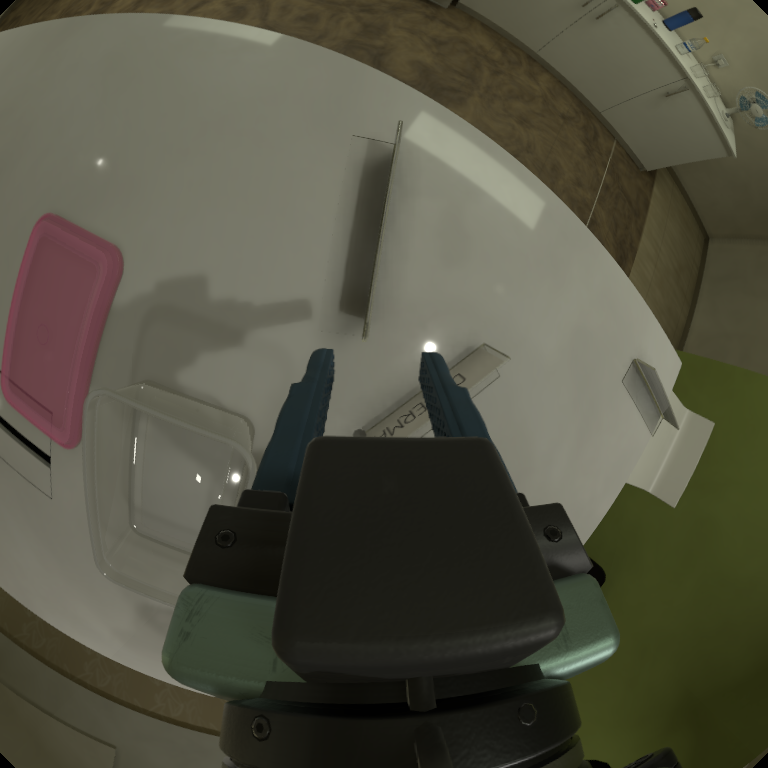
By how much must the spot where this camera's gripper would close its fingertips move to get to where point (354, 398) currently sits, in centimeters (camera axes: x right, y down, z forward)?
(-2.6, 2.5, 15.4)

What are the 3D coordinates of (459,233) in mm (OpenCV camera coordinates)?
(78, -155, 300)

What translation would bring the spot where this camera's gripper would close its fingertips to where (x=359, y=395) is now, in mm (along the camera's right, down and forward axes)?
(-21, 22, 154)

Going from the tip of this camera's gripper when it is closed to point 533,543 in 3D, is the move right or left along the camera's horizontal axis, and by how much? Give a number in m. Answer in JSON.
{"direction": "right", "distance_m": 0.022}

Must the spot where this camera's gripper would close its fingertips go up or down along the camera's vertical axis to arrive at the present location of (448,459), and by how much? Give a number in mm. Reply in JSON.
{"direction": "down", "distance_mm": 22}

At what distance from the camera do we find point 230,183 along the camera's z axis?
0.786 ft

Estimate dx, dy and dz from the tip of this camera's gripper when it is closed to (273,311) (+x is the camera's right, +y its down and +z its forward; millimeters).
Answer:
(-100, -57, 115)

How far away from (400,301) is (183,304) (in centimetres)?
21.4

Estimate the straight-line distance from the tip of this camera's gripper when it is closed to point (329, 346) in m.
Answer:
0.15

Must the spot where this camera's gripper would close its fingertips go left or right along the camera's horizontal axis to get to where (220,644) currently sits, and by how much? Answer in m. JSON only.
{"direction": "left", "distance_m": 0.022}

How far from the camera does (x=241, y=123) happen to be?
0.729 feet

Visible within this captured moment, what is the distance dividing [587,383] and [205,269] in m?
0.49

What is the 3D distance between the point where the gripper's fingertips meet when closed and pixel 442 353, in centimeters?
17.5

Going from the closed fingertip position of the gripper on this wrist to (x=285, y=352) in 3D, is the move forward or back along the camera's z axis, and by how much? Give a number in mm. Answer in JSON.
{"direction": "forward", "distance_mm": 127}

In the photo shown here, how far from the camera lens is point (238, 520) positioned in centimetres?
5.7

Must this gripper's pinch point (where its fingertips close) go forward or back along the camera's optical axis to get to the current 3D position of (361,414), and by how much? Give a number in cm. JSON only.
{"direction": "forward", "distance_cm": 16.0}

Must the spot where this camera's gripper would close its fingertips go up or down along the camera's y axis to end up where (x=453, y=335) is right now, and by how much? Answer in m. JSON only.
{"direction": "up", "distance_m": 0.040}

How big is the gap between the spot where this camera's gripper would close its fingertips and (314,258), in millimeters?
165

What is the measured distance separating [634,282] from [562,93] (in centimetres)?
133.2

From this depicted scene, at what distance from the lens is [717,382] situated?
101.6 cm
